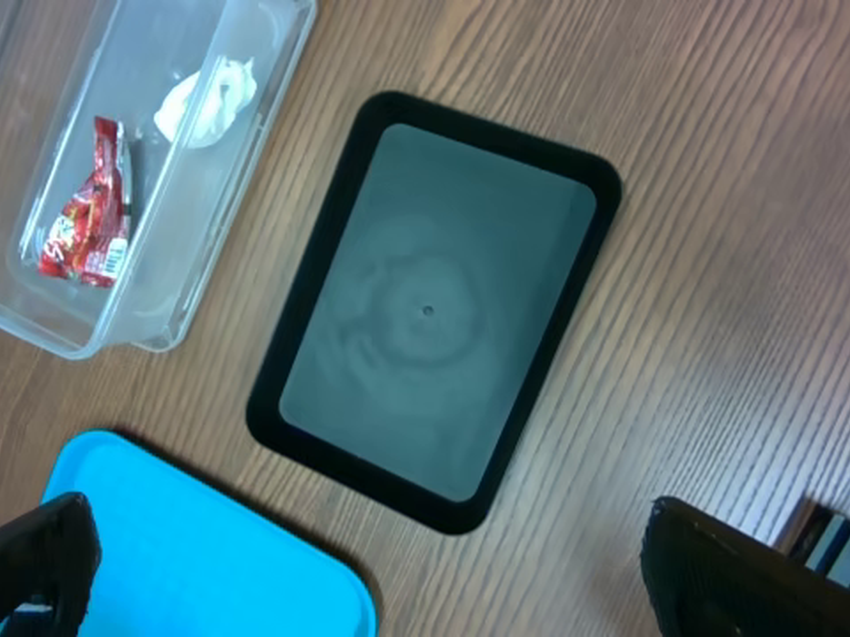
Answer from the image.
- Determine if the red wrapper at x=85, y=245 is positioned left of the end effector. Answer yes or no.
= Yes
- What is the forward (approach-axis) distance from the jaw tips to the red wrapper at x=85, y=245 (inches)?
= 14.4
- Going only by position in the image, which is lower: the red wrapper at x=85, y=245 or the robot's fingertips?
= The robot's fingertips
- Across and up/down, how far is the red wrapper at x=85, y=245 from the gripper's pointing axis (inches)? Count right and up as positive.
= [-8.9, -2.6]
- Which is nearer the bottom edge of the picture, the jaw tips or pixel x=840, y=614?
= Pixel x=840, y=614
